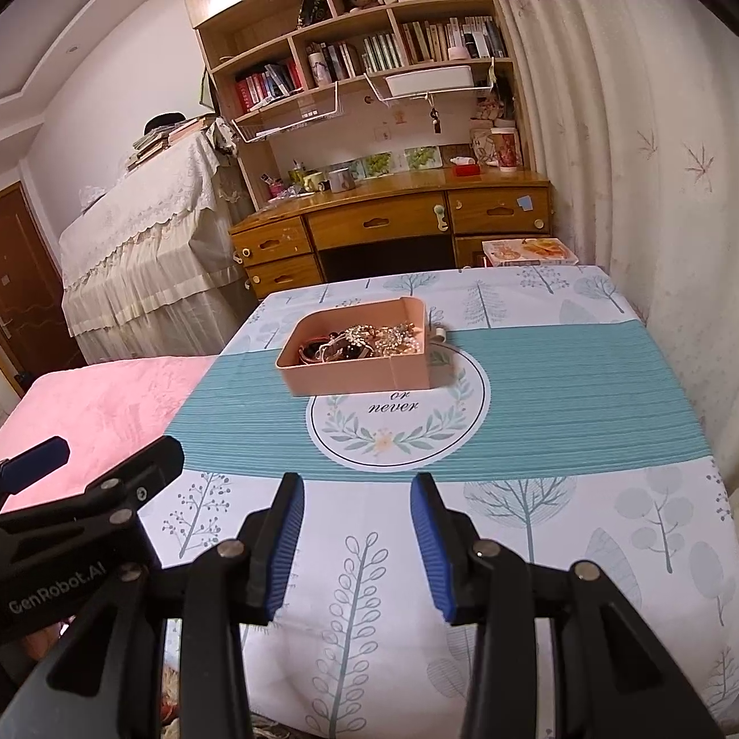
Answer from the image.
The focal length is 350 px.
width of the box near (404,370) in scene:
18.5 centimeters
